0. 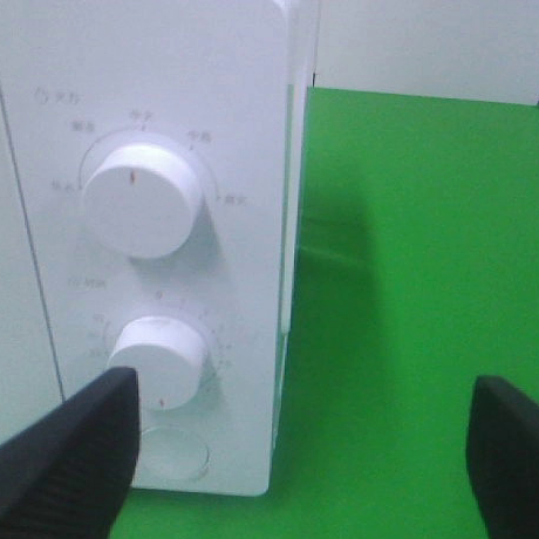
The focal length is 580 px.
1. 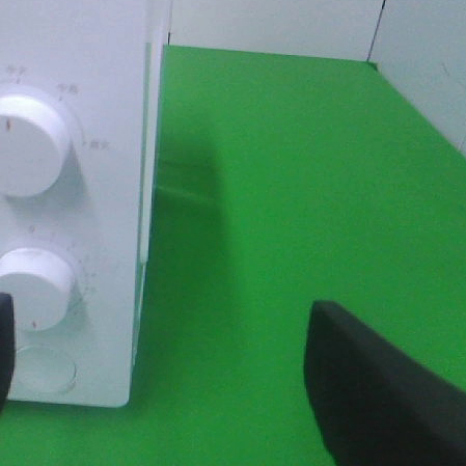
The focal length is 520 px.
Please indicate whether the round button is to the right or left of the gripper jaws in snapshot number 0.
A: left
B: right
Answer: A: left
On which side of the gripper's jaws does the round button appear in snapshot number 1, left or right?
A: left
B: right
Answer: A: left
